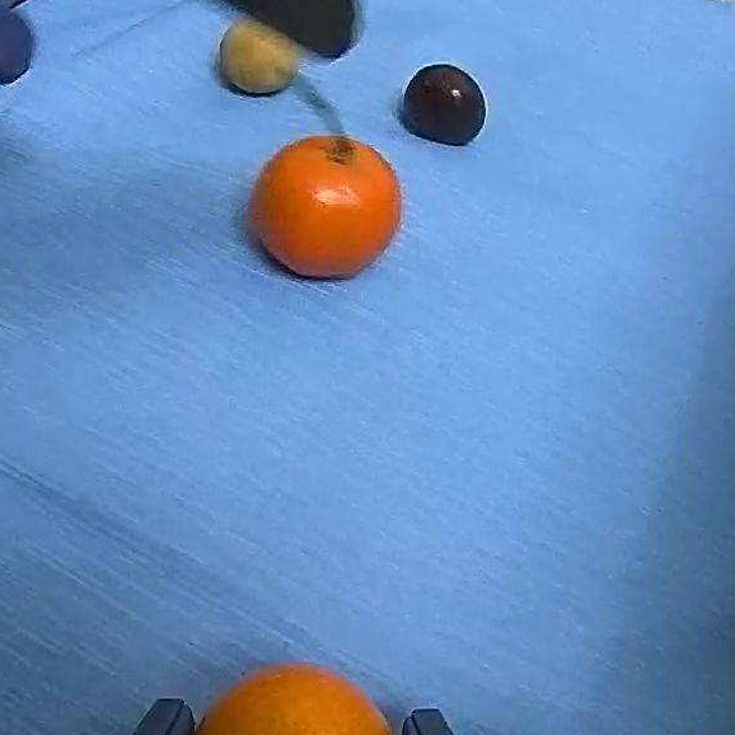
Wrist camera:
**If the smaller oval orange fruit at <326, 193> drifted to the left in the image, would it gain clearance from the dark fruit at <439, 107>?**
Yes

**Which edge should a side-to-side scan start from, left or right, if the smaller oval orange fruit at <326, 193> is meant to come ahead of the dark fruit at <439, 107>?**
Left

